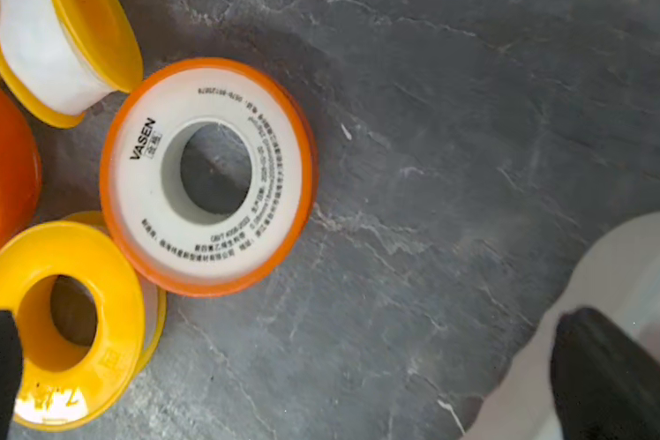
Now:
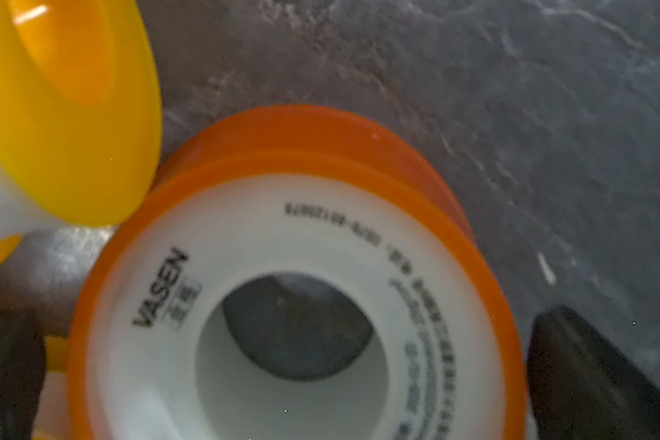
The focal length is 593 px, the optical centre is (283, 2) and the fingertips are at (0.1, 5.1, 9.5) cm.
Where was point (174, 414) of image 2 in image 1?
[152, 202]
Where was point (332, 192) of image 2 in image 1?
[219, 77]
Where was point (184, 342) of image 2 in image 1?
[155, 163]
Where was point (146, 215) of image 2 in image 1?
[133, 102]
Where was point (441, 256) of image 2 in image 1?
[271, 103]
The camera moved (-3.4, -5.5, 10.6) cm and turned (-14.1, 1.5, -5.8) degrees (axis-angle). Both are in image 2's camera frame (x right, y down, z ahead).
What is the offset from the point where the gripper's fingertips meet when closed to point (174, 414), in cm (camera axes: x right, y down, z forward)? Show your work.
Same point in image 1: (152, 202)
Lens distortion: small
With the camera's turn undone = (152, 202) rotated by (14.1, -1.5, 5.8) degrees = (131, 36)
Parallax in y = 36 - 414 = -378 px
Pixels from centre = 36 - 2 = 34 px
Depth = (focal length * move down - pixels from centre * move ahead) / parallax = (593 * (-5.5) - 34 * 10.6) / (-378) = (-3261.5 - 360.4) / (-378) = -3621.9 / (-378) = 9.6 cm
Right of the camera: about -1.8 cm
Down from the camera: about 6.2 cm
From the fingertips = (right, down, depth) - fingertips = (-1.8, 6.2, 9.6) - (0.1, 5.1, 9.5) = (-1.9, 1.1, 0.1) cm
Between the fingers? maybe
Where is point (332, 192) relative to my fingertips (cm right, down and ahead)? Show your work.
Same point in image 1: (219, 77)
Lens distortion: small
With the camera's turn undone = (219, 77) rotated by (14.1, -1.5, 5.8) degrees = (203, -77)
Parallax in y = -77 - 192 = -269 px
Pixels from centre = -77 - 2 = -79 px
Depth = (focal length * move down - pixels from centre * move ahead) / parallax = (593 * (-5.5) - (-79) * 10.6) / (-269) = (-3261.5 - (-837.4)) / (-269) = -2424.1 / (-269) = 9.0 cm
Right of the camera: about 0.7 cm
Down from the camera: about 2.7 cm
From the fingertips = (right, down, depth) - fingertips = (0.7, 2.7, 9.0) - (0.1, 5.1, 9.5) = (0.6, -2.4, -0.5) cm
Between the fingers? no
